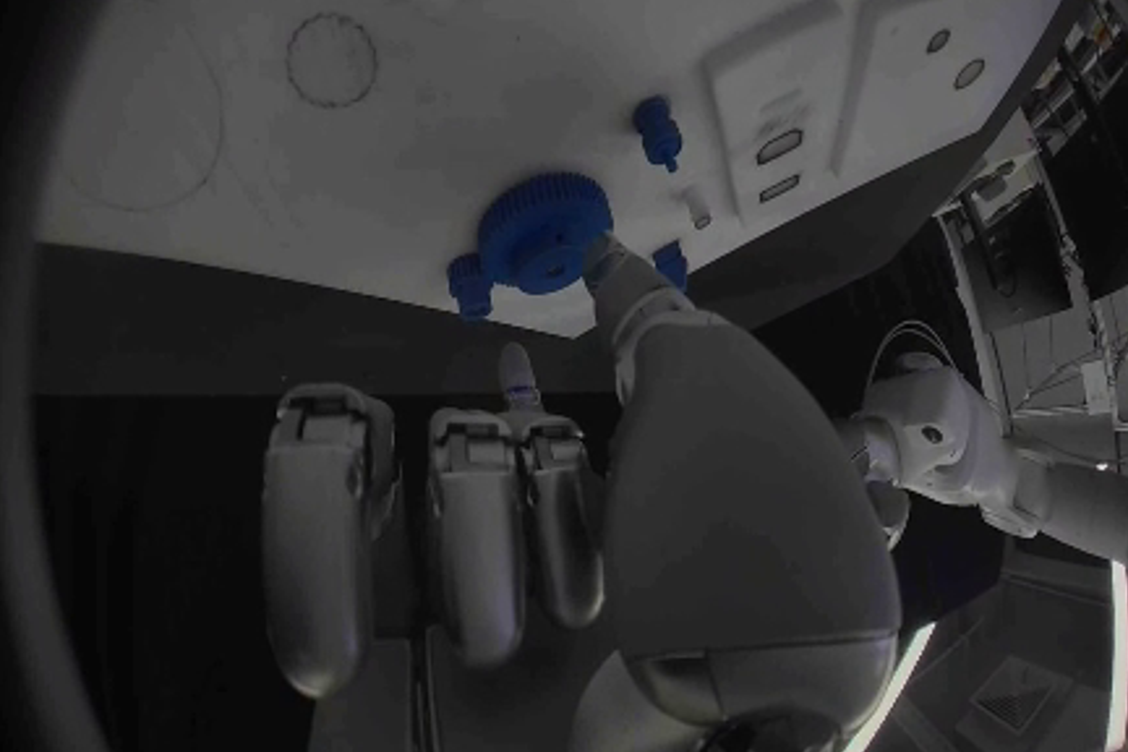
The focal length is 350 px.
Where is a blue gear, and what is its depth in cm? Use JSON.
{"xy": [536, 236], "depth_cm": 13.4}
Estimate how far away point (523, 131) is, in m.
0.103
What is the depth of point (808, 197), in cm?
20.4
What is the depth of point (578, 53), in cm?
8.4
